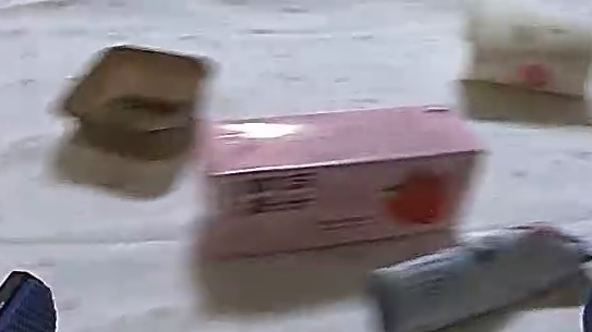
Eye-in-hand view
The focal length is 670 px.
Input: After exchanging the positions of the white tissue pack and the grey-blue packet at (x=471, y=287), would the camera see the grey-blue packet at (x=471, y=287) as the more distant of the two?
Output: Yes
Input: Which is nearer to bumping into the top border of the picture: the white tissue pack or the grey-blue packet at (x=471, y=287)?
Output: The white tissue pack
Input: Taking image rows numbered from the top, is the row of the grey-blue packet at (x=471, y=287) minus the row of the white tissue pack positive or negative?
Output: Positive
